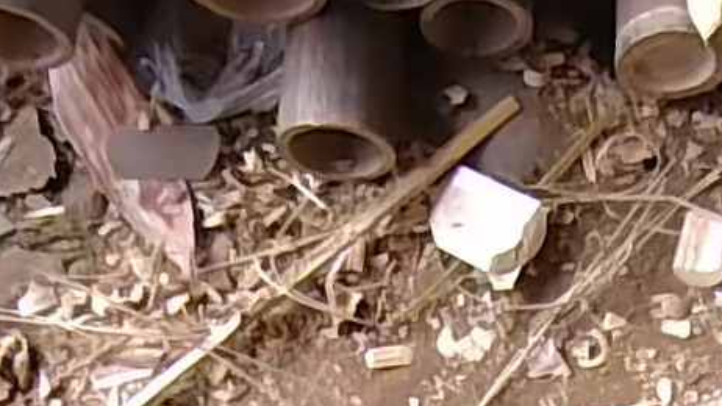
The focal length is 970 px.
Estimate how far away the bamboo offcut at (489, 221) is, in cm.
56.9
